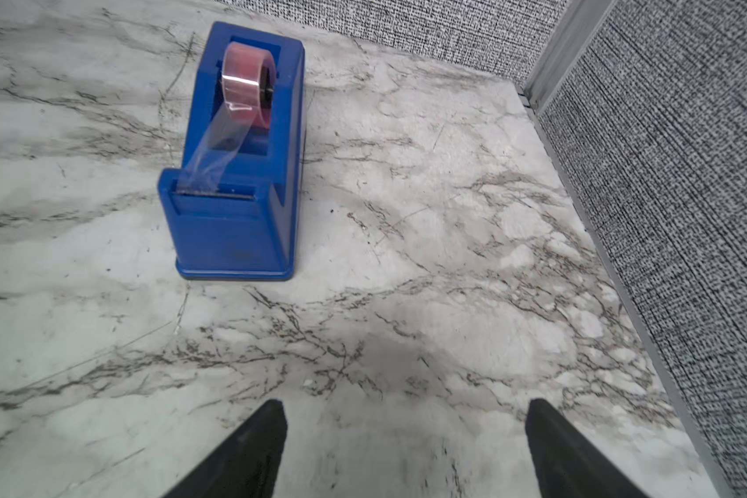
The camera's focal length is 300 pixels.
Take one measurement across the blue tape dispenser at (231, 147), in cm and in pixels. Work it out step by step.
Real span ≈ 16.0 cm
Endpoints: (221, 279), (242, 27)
Span in pixels = √((242 − 221)² + (279 − 27)²) = 253 px
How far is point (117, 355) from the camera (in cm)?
14.4
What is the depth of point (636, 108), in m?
0.351
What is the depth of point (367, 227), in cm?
22.8
